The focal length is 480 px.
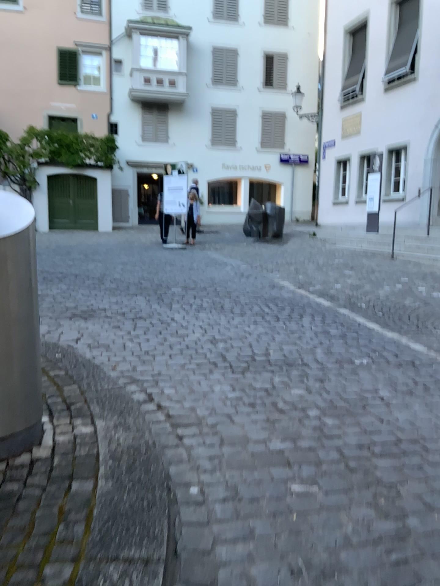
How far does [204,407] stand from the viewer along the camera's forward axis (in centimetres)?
310

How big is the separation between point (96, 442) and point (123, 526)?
653mm

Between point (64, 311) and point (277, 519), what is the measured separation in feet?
11.6

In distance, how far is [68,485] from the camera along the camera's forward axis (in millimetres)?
1962

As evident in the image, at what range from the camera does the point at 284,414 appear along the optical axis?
307 centimetres

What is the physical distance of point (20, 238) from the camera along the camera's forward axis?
6.90 ft

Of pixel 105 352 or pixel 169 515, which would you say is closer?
pixel 169 515

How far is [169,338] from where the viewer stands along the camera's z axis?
4.53 metres

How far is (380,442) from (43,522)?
188cm

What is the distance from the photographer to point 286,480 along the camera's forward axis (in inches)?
90.8

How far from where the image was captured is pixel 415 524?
208 cm

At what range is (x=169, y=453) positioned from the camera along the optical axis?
2.45 metres

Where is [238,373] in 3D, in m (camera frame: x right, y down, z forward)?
(0.15, 0.68, 3.80)

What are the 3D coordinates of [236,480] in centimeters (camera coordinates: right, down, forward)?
(8, 91, 226)

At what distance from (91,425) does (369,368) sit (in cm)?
250

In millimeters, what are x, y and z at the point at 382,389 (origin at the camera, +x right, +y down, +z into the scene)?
(1229, 772, 3635)

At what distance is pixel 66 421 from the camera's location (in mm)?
2510

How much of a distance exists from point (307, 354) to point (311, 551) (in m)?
2.56

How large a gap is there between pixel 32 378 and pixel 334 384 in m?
2.28
